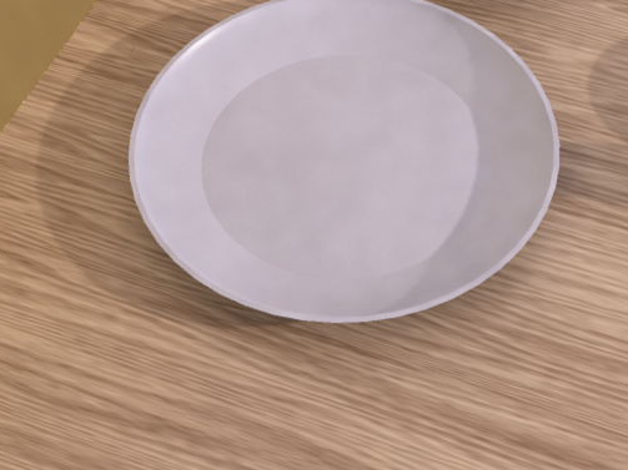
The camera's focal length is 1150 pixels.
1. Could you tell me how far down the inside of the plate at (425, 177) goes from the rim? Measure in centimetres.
1.5 centimeters
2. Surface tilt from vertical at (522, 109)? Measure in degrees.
63°
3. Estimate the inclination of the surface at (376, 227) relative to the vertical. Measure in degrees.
90°
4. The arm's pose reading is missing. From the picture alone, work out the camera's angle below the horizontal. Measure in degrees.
54°
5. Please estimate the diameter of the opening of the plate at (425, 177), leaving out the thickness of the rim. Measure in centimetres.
19.7 centimeters
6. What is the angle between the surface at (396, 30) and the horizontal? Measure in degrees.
23°
